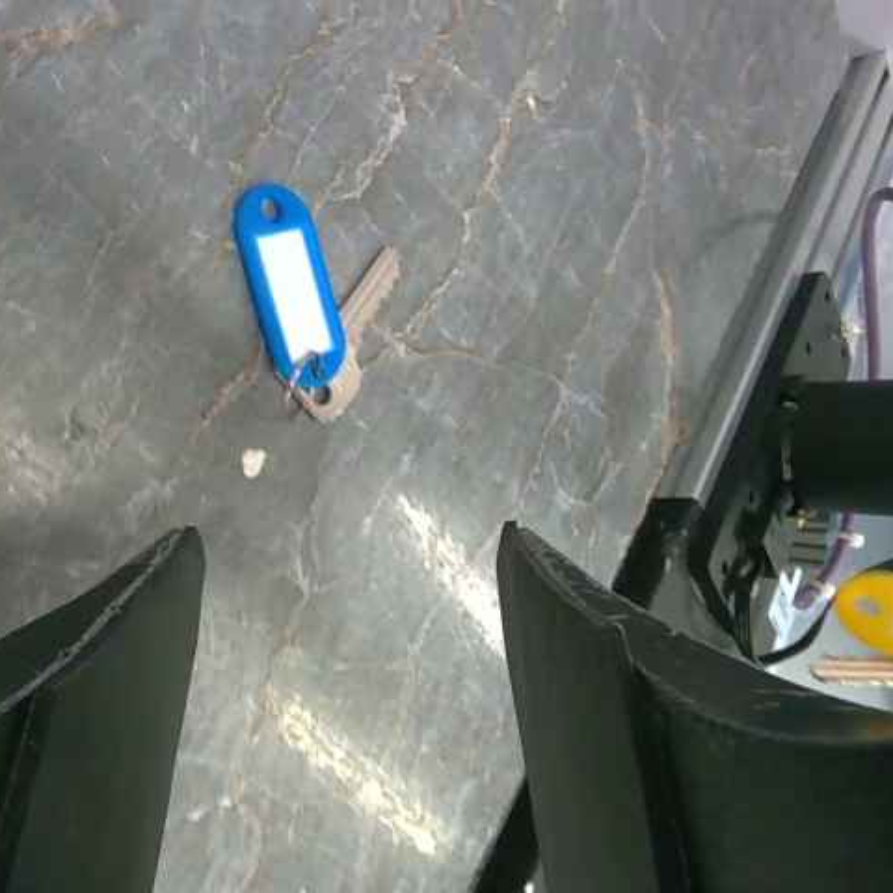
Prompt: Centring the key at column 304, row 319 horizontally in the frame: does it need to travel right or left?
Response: right

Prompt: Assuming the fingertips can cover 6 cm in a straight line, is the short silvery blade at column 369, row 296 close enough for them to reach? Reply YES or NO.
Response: NO

